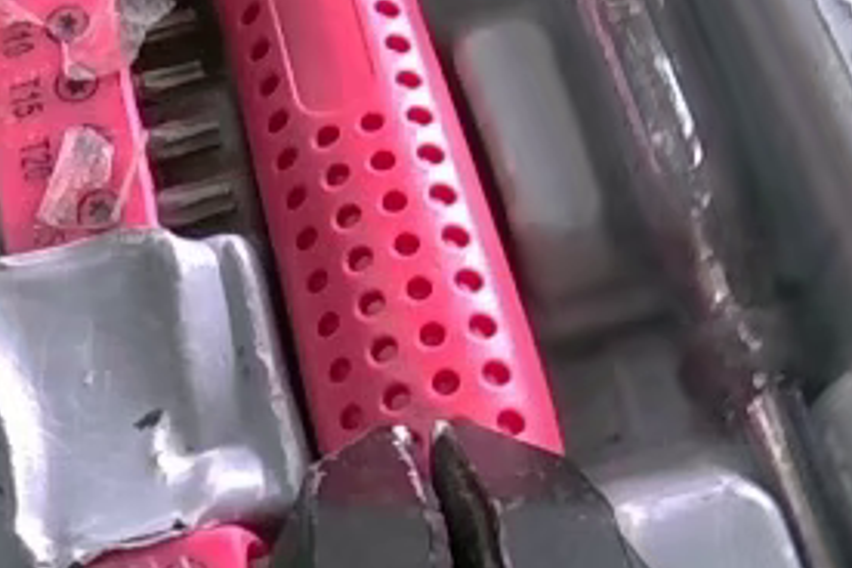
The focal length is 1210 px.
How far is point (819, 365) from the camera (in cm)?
10.6
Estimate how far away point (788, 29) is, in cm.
10.6
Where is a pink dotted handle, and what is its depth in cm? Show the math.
Position in the image: (412, 325)
Endpoints: (254, 155), (452, 105)
Size in the image = √((452 - 254)² + (155 - 105)²) = 204 px
Real size ≈ 1.9 cm
Depth = focal length × real size / size in the image = 1210 × 1.9 / 204 = 11.3 cm
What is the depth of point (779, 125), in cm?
10.7
